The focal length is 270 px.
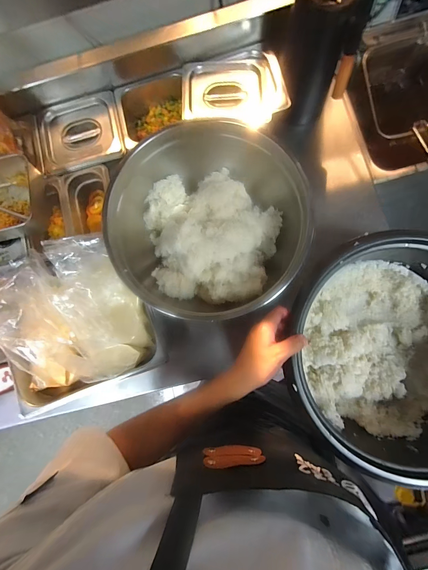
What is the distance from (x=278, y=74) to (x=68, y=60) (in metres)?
0.438

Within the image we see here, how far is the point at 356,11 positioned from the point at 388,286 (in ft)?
2.099

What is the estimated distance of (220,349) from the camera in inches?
22.98

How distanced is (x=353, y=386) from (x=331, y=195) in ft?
1.352

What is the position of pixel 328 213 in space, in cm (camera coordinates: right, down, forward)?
(26.0, -16.1, 60.2)

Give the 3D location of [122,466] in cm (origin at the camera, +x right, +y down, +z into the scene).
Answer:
(-11.8, 23.3, 34.1)

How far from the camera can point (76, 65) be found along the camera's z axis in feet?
1.812

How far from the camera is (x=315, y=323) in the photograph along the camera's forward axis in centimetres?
55.1

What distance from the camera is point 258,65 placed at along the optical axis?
0.552 meters

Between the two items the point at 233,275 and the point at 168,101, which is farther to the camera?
the point at 168,101

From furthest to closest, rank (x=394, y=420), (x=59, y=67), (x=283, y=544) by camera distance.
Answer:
(x=59, y=67), (x=394, y=420), (x=283, y=544)

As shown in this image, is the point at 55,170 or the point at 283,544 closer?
the point at 283,544

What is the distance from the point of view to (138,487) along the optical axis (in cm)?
26.1

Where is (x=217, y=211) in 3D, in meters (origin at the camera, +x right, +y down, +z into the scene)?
(0.006, -0.148, 0.531)

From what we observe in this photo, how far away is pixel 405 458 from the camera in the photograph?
40.3 centimetres

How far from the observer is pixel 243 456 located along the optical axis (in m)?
0.304

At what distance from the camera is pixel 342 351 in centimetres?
51.2

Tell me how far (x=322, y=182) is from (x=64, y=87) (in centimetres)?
60.9

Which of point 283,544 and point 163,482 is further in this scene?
point 163,482

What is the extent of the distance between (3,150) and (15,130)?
0.112 m

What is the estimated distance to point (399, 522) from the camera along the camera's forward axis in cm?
97.6

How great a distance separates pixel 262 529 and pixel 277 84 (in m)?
0.713

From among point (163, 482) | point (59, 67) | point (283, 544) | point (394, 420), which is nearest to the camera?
point (283, 544)
